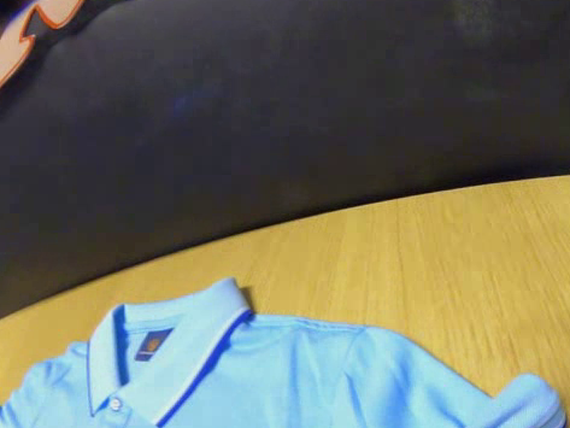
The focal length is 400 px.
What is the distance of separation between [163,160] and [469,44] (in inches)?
10.67

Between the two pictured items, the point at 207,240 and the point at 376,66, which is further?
the point at 207,240

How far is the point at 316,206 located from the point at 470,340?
209mm

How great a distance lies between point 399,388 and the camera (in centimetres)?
15.0

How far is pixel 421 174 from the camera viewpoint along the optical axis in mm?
312

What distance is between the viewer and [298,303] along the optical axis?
0.783 ft

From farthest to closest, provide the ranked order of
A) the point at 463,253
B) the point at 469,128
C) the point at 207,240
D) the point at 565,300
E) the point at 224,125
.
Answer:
the point at 207,240 → the point at 224,125 → the point at 469,128 → the point at 463,253 → the point at 565,300

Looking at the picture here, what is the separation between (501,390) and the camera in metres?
0.127

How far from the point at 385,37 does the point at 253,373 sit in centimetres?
26.9

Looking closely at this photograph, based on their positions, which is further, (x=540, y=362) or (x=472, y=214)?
(x=472, y=214)

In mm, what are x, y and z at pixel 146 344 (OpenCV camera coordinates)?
(-119, 101, 279)

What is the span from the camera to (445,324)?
0.174 metres

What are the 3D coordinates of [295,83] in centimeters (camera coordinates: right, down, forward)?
(-0.2, -11.5, 29.2)

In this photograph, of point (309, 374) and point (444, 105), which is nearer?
point (309, 374)

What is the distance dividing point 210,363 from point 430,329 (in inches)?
5.44

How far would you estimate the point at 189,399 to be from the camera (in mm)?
208

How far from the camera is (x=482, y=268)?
20.0cm

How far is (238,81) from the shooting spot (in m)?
0.297

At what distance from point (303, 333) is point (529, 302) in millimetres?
129

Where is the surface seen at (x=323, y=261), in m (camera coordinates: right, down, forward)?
(0.028, 0.037, 0.269)

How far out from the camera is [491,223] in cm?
23.5

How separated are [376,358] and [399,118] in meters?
0.210

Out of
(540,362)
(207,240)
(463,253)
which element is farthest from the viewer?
(207,240)
